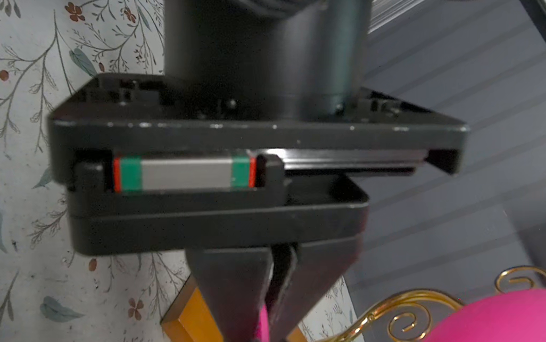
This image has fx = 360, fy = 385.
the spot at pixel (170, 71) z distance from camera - 9 cm
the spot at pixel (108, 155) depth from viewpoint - 7 cm
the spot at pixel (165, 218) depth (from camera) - 8 cm
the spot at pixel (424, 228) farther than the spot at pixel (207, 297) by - 53 cm
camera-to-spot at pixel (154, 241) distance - 8 cm
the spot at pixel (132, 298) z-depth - 25 cm
